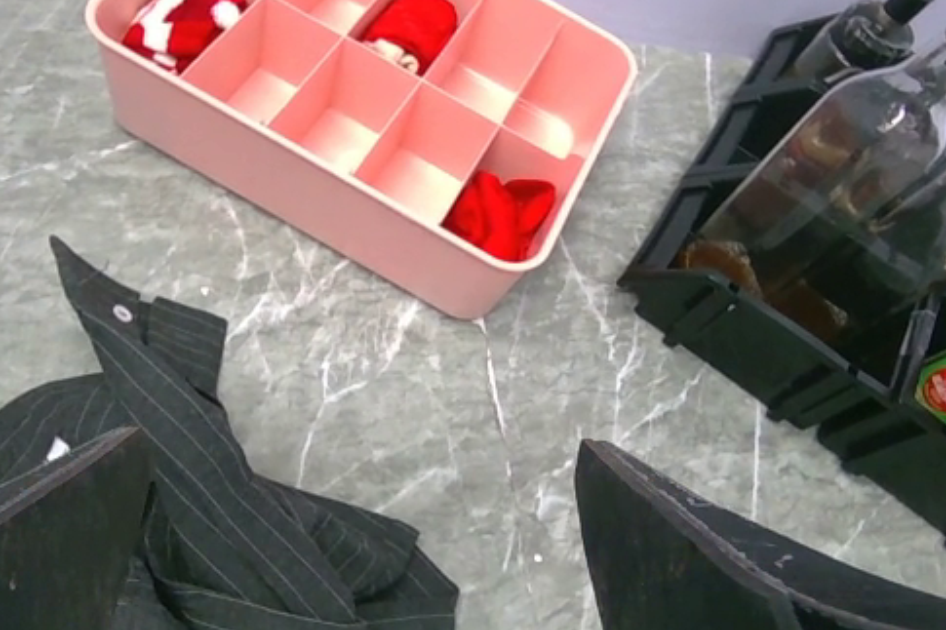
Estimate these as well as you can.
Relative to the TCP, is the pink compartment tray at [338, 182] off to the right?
no

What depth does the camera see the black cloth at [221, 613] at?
30.1cm

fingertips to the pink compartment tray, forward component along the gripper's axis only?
27.5cm

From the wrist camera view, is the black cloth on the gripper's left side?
yes

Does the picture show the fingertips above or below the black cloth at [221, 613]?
above

